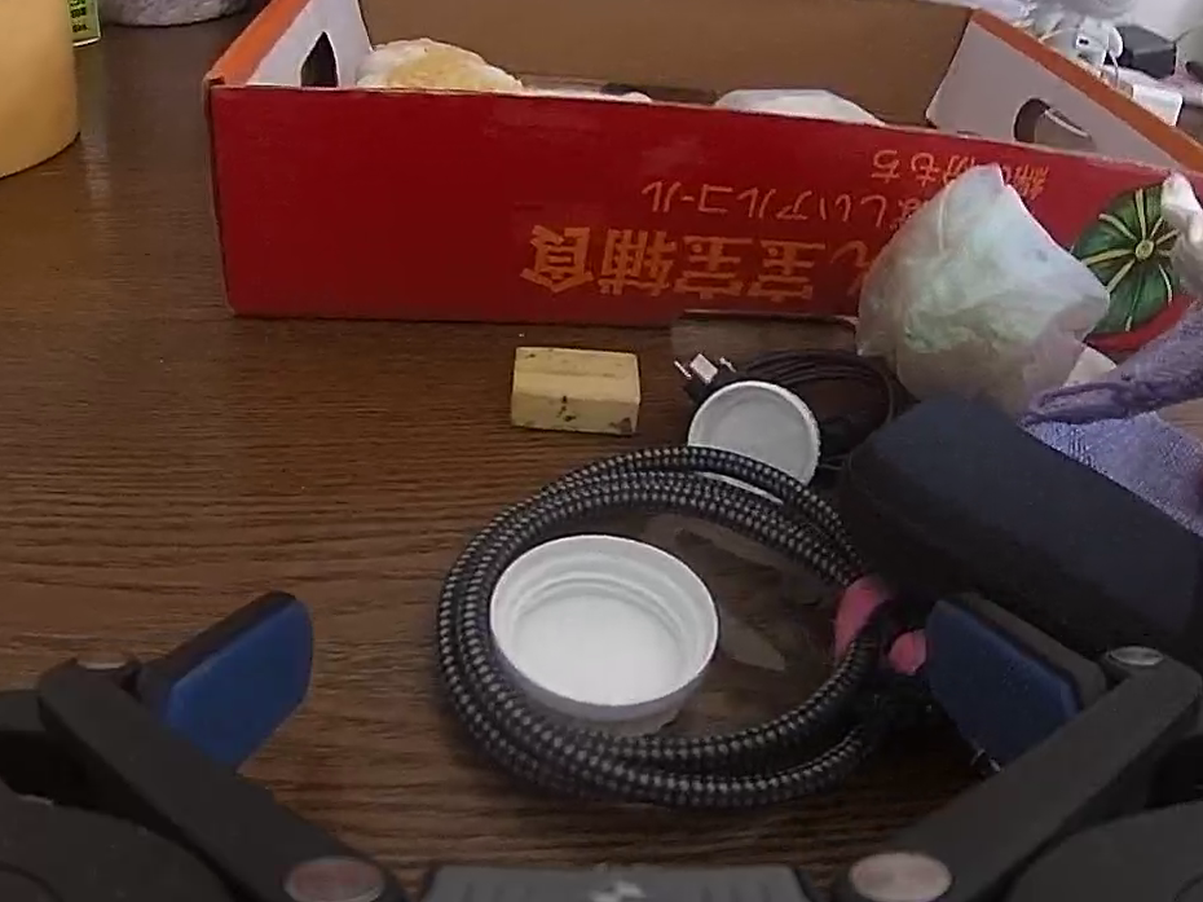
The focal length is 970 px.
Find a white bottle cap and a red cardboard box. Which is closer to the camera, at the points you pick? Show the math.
White bottle cap: pixel (600, 628), depth ≈ 16.9 cm
Red cardboard box: pixel (356, 201), depth ≈ 24.8 cm
Compare the depths: 16.9 < 24.8
Closer to the camera: white bottle cap
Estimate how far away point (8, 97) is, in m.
0.32
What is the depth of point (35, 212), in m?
0.31
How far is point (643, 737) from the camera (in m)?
0.16
